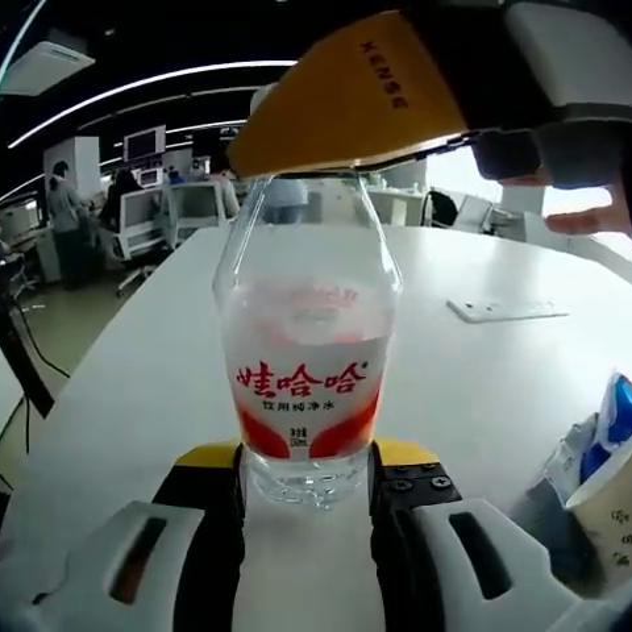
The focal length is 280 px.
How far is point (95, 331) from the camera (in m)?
1.670
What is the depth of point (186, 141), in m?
4.004
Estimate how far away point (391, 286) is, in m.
0.069
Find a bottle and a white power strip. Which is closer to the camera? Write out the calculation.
Bottle: at (307, 283), depth ≈ 6.6 cm
White power strip: at (474, 312), depth ≈ 31.9 cm
Comparison: 6.6 < 31.9
Closer: bottle
